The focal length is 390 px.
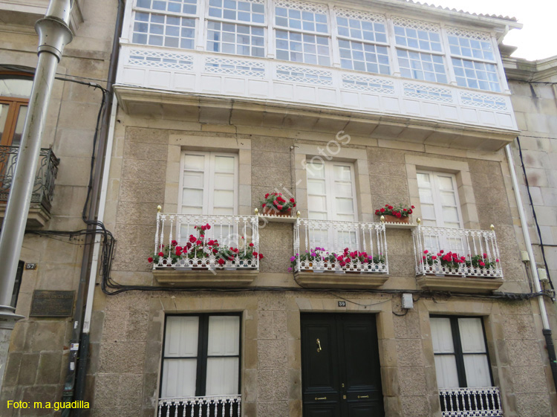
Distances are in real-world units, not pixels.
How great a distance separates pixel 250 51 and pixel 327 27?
6.47 ft

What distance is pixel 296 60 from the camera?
856cm

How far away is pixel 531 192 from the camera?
365 inches

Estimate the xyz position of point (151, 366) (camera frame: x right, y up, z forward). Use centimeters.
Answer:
(-205, -256, 639)

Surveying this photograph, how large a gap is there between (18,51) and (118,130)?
2.56 metres

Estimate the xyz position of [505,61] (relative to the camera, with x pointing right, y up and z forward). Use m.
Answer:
(5.87, 3.80, 10.20)

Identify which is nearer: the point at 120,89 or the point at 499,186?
the point at 120,89

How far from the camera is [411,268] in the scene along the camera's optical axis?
7801 mm

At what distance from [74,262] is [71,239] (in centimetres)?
41

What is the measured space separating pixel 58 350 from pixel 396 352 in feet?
18.8

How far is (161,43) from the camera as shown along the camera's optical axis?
319 inches

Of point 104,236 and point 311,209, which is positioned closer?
point 104,236

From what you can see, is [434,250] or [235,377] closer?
[235,377]

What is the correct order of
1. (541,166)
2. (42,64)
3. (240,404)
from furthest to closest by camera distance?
(541,166) → (240,404) → (42,64)

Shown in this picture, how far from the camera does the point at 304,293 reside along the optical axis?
7.25 meters

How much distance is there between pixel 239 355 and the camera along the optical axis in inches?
273

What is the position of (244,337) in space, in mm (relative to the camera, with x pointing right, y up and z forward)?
(-585, -2237, 6832)

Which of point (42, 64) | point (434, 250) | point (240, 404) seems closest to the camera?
point (42, 64)

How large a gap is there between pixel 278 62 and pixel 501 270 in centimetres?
623

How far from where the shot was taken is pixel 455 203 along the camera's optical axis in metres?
8.88

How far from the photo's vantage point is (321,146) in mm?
8430

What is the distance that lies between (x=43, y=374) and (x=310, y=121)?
256 inches

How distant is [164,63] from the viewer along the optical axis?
25.7 ft
